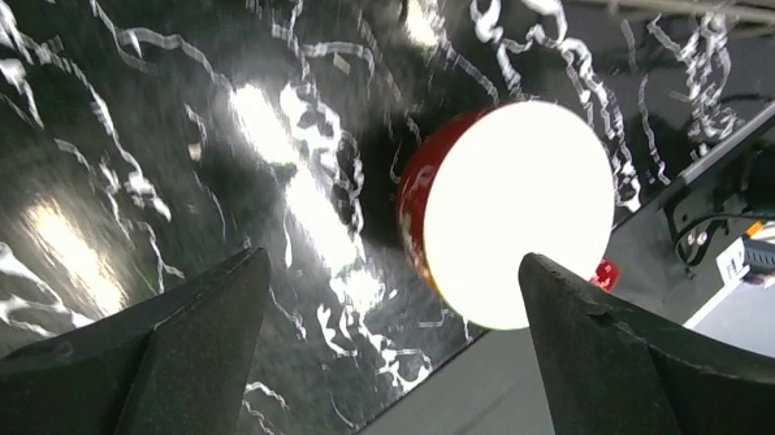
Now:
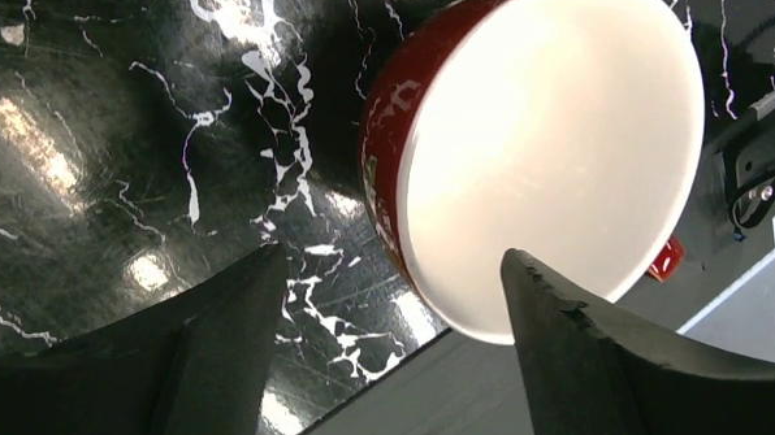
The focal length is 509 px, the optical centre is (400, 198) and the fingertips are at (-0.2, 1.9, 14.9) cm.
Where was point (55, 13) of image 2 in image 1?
[218, 137]
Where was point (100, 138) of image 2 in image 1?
[236, 211]
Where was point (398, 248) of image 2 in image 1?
[429, 274]
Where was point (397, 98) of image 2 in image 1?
[420, 177]
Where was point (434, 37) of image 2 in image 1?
[441, 139]
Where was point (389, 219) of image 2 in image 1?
[422, 253]
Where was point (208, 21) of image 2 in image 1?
[301, 136]
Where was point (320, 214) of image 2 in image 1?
[369, 260]
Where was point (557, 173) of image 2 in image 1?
[528, 223]
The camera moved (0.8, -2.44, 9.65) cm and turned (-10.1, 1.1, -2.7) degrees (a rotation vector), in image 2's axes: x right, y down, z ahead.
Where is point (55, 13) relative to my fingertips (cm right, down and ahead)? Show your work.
Match in image 1: (218, 137)
Lens distortion: small
With the camera's turn undone = (218, 137) rotated by (10.1, -1.1, 2.7) degrees = (205, 33)
Parallax in x = 205 − 55 = 150 px
Pixels from centre = 205 − 400 = -195 px
Depth = (focal length × move right − pixels from centre × move ahead) ÷ parallax = (509 × 0.8 − (-195) × 9.65) ÷ 150 = (407.2 − (-1881.75)) ÷ 150 = 2288.95 ÷ 150 = 15.3 cm
Right of the camera ≈ -10.6 cm
Down from the camera ≈ -5.6 cm
Offset = (right, down, depth) − fingertips = (-10.6, -5.6, 15.3) − (-0.2, 1.9, 14.9) = (-10.4, -7.5, 0.4) cm
Would closing now pinch that exact spot? no
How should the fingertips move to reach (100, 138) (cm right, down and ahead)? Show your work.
Match in image 1: (236, 211)
Lens distortion: small
With the camera's turn undone = (236, 211) rotated by (10.1, -1.1, 2.7) degrees = (225, 112)
Parallax in x = 225 − 100 = 125 px
Pixels from centre = 225 − 400 = -175 px
Depth = (focal length × move right − pixels from centre × move ahead) ÷ parallax = (509 × 0.8 − (-175) × 9.65) ÷ 125 = (407.2 − (-1688.75)) ÷ 125 = 2095.95 ÷ 125 = 16.8 cm
Right of the camera = (x − centre x) × depth ÷ focal length = (100 − 400) × 16.8 ÷ 509 = -9.9 cm
Down from the camera = (y − centre y) × depth ÷ focal length = (138 − 198) × 16.8 ÷ 509 = -2.0 cm
Offset = (right, down, depth) − fingertips = (-9.9, -2.0, 16.8) − (-0.2, 1.9, 14.9) = (-9.7, -3.9, 1.9) cm
Would closing now pinch that exact spot? no
